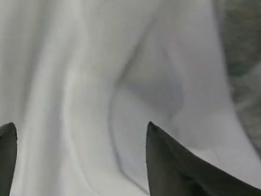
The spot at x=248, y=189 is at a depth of 8.5 centimetres.
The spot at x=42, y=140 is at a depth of 20.4 centimetres.
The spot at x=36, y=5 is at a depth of 17.2 centimetres.
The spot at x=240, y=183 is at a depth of 8.9 centimetres.
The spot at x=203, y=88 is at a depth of 17.5 centimetres.
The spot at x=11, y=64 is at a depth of 18.8 centimetres.
